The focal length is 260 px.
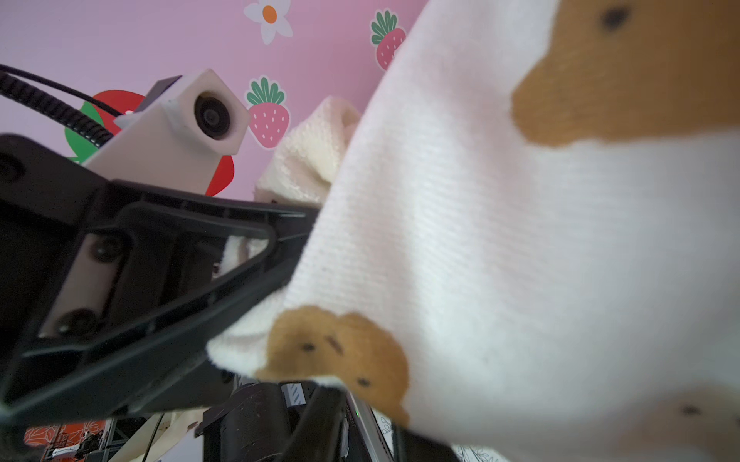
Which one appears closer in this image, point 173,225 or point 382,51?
point 173,225

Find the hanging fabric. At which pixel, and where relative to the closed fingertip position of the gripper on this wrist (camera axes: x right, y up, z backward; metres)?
(501,240), offset (0.026, 0.049, 0.045)

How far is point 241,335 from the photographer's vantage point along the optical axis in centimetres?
7.5

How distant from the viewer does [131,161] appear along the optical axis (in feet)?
0.35

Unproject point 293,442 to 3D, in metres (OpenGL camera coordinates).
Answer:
(-0.017, -0.046, -0.059)

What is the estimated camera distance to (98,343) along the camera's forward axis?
2.73 inches

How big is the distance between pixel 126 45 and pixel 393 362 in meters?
0.46

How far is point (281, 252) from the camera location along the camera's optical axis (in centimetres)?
7.8

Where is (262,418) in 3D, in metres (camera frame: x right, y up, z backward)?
(-0.098, -0.170, -0.248)

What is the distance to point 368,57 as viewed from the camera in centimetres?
42.6

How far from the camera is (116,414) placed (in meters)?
0.08

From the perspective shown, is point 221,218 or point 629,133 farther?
point 221,218

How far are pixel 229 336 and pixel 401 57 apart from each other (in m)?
0.08

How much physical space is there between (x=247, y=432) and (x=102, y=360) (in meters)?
0.22

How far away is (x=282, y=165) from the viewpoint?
0.09 metres

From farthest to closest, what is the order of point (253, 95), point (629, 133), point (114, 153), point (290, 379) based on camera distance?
1. point (253, 95)
2. point (114, 153)
3. point (290, 379)
4. point (629, 133)

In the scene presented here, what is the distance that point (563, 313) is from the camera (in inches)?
1.96

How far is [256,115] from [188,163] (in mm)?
322
